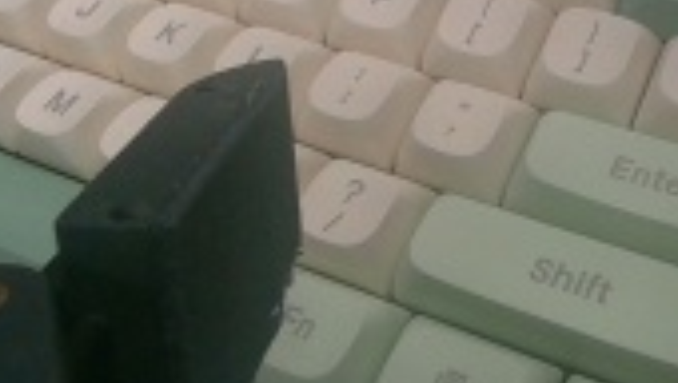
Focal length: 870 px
1. Report the depth value at pixel (548, 93).
13.2 centimetres
2. Can you tell how far pixel (93, 17) is from the camera?
16.4 centimetres
3. Tell me if pixel (253, 101) is beyond 16 centimetres from the camera.
no
4. Need to know if pixel (133, 93) is further from the camera than pixel (125, 321).
yes
5. Next, the distance between pixel (125, 321) and pixel (93, 17).
11.1 centimetres
